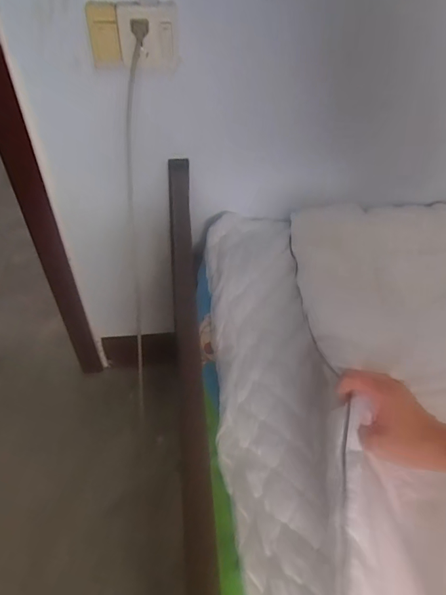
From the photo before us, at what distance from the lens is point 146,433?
1.304m

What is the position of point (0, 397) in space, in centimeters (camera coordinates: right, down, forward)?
(-67.1, 30.1, 132.7)

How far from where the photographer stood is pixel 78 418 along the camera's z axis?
4.422 feet

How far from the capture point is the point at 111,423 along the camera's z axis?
135.0 centimetres

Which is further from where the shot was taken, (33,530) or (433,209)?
(33,530)

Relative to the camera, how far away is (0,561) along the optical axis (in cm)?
110.6

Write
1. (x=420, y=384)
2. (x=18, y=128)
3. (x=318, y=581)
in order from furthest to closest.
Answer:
(x=18, y=128) > (x=420, y=384) > (x=318, y=581)

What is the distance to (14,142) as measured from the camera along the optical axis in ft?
2.597

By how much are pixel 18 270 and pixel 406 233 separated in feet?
4.563

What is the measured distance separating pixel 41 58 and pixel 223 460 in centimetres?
67.8

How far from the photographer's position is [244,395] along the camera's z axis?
2.324ft

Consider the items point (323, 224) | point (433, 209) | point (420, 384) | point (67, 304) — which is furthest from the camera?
point (67, 304)

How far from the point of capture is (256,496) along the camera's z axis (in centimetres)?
61.1

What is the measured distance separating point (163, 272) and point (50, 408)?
558mm

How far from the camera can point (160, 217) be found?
1.060 meters

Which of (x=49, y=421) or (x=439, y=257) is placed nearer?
(x=439, y=257)

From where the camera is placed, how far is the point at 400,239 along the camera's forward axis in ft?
3.168

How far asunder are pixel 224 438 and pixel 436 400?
0.303 metres

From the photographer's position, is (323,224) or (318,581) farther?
(323,224)

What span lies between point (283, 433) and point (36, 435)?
3.043 feet

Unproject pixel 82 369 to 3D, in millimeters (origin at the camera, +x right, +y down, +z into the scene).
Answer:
(-445, 227, 1393)

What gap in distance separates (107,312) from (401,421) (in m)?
0.912

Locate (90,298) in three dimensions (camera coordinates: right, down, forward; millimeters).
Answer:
(-339, 3, 1130)
